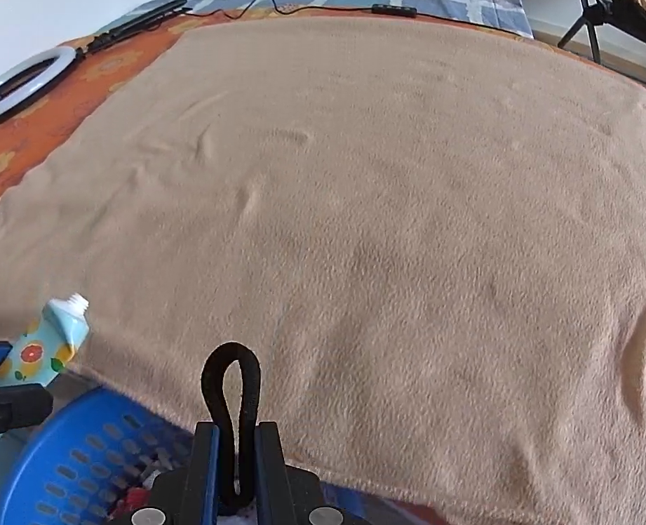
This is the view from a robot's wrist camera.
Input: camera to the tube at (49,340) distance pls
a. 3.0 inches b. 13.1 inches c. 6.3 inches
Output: c
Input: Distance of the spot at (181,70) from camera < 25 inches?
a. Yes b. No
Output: a
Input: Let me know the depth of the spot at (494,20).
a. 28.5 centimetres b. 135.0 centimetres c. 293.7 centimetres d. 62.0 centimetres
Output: d
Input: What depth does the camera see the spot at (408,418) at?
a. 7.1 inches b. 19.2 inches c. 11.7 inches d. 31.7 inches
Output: a
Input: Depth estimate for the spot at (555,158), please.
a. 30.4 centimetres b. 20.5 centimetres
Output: a
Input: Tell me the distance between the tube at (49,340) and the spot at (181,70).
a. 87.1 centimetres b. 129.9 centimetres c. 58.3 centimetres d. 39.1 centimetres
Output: d
